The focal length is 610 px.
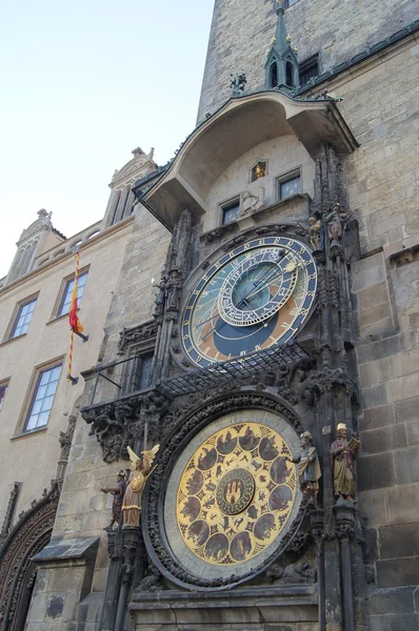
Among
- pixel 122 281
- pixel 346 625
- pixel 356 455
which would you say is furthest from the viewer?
pixel 122 281

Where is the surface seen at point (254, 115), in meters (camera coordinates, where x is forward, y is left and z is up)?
(11.45, -0.84, 3.77)

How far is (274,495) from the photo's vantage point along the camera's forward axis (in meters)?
7.32

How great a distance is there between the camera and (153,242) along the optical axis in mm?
12945

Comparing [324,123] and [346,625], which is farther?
[324,123]

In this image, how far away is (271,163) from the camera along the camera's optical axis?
37.6 feet

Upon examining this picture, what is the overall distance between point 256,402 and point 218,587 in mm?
2312

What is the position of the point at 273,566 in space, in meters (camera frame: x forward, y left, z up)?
(6.64, -0.69, -2.74)

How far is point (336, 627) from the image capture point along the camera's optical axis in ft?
18.7

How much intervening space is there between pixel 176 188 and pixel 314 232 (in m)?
3.63

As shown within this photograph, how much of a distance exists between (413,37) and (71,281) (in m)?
10.5

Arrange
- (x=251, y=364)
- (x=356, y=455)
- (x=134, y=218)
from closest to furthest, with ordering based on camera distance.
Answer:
(x=356, y=455)
(x=251, y=364)
(x=134, y=218)

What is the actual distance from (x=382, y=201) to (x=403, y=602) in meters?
5.65

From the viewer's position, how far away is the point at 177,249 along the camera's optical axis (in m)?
11.1

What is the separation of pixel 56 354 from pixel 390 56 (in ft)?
32.3

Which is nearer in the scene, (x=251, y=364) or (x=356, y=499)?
(x=356, y=499)

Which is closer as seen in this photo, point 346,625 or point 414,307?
point 346,625

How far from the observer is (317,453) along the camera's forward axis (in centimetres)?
687

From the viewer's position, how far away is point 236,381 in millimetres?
8445

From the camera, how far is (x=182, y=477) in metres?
8.34

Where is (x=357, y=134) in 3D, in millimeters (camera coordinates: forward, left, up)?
(10500, -2548, 3128)

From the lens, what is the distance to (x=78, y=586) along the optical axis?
851 cm

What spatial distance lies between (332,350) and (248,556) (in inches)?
104
